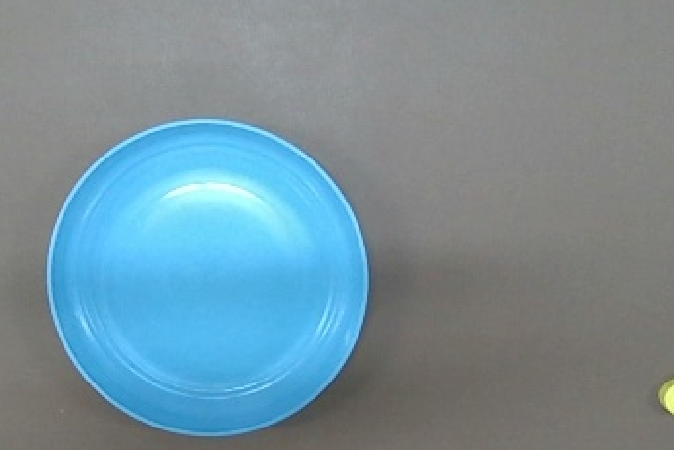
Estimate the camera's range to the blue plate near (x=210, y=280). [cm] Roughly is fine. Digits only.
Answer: 48
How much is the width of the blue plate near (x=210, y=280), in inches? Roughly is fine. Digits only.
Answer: 8
